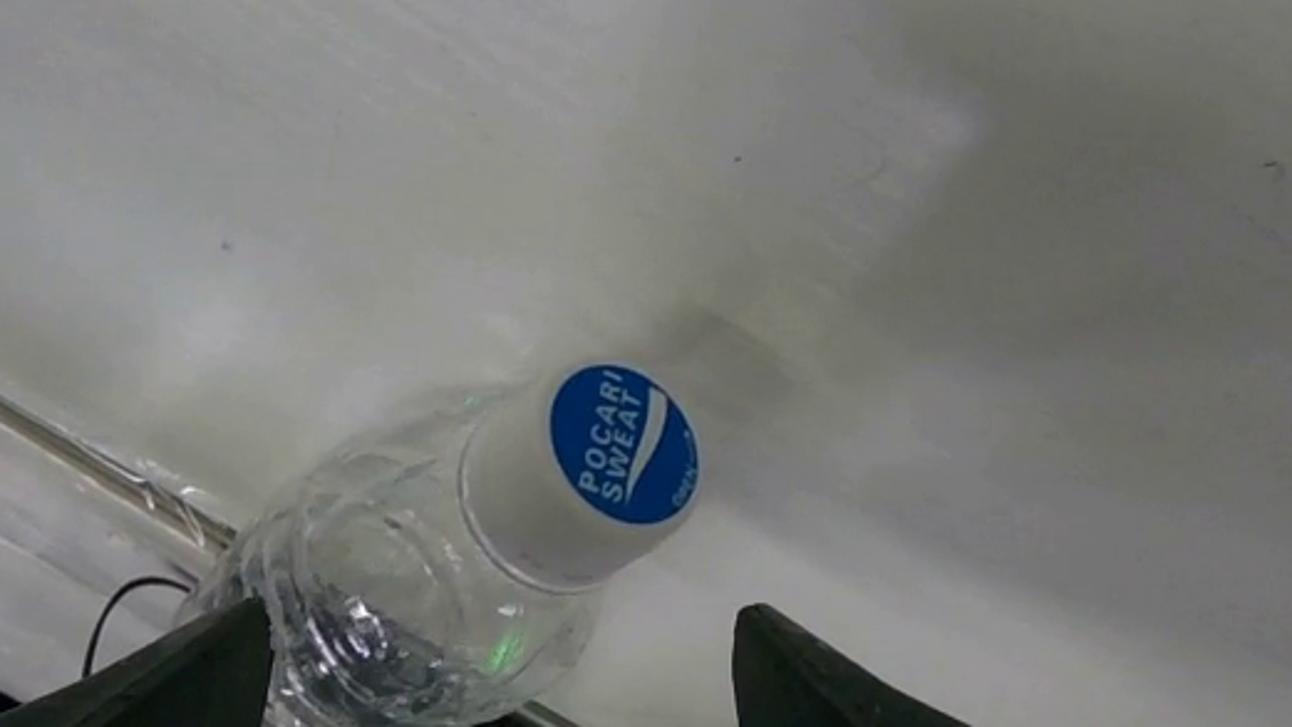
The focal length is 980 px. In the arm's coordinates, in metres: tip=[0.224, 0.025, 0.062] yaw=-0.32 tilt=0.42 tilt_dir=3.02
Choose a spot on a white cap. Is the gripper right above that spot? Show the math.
White cap: pixel (581, 467)
Going straight down, the gripper lands at: (514, 589)
Offset right in the picture ~ 0.008 m
Offset up in the picture ~ 0.027 m
Picture right, in the arm's axes = (cos(yaw), sin(yaw)) = (cos(-0.32), sin(-0.32)) = (0.949, -0.315)
Picture up, in the arm's axes = (-sin(yaw), cos(yaw)) = (0.315, 0.949)
Move = offset right * picture right + offset up * picture up = 0.008 * (0.949, -0.315) + 0.027 * (0.315, 0.949) = (0.016, 0.023) m
New position = tip + move = (0.224, 0.025) + (0.016, 0.023) = (0.240, 0.048) m
Length of the move = sqrt(0.016**2 + 0.023**2) = 0.028 m
Lined up (within 0.02 m)? 0.028 >= 0.02, so no
